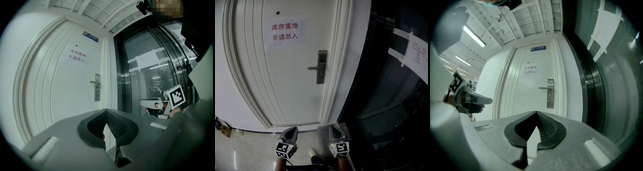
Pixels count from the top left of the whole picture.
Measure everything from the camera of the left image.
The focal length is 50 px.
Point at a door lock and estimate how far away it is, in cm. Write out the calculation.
Location: (97, 88)
Opposite edges: (95, 74), (95, 101)
Size in pixels = 101 - 74 = 27 px
Real size: about 31.4 cm
Depth = focal length * real size / size in pixels = 50 * 31.4 / 27 = 58.1 cm
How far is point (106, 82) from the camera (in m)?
0.639
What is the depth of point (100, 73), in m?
0.646
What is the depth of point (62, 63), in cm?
36.7
